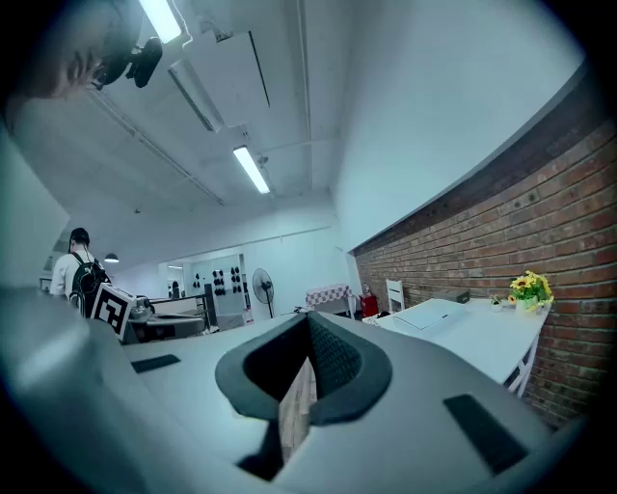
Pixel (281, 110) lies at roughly 1.5 m from the camera.
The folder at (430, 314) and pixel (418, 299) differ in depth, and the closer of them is the folder at (430, 314).
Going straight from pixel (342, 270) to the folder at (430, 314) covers 2.6 m.
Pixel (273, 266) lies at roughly 3.3 m from the camera.
